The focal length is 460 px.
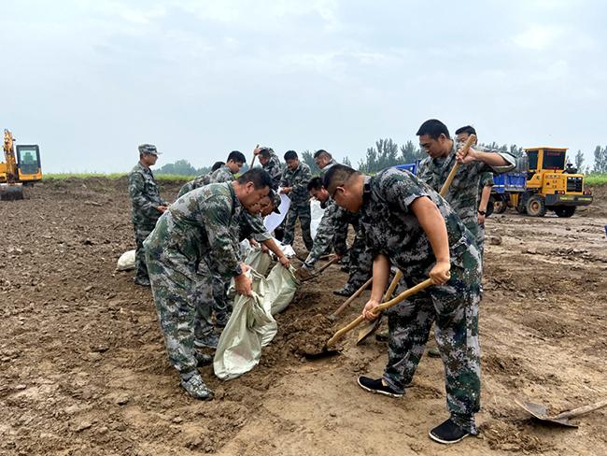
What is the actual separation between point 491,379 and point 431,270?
4.80ft

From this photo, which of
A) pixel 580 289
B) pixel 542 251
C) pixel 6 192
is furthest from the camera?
pixel 6 192

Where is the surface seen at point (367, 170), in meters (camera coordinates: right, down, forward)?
(6.32, -5.67, 45.12)

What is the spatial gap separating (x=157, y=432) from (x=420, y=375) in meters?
1.80

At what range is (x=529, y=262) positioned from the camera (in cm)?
740

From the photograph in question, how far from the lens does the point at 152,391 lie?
314 centimetres

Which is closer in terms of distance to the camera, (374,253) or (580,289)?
(374,253)

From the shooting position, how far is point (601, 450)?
248 centimetres

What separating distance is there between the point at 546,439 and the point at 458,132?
3.36 meters

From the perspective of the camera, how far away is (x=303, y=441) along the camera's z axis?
2527mm

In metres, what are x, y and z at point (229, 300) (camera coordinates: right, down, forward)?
(-0.77, 0.75, 4.77)

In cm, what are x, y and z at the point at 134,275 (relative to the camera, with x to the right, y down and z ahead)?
(-232, 64, 625)

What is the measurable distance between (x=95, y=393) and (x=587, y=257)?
7.83 meters

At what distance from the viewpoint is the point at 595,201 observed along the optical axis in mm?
20109

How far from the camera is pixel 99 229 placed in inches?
426

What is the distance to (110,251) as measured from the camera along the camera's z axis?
7.92 meters

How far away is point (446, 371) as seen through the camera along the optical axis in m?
2.51

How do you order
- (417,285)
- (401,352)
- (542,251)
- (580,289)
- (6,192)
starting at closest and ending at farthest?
(417,285) < (401,352) < (580,289) < (542,251) < (6,192)

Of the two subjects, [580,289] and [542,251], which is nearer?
[580,289]

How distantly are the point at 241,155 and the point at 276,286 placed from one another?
7.25 feet

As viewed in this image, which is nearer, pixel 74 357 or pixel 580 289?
pixel 74 357

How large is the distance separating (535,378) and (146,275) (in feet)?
14.6

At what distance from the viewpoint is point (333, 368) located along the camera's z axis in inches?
134
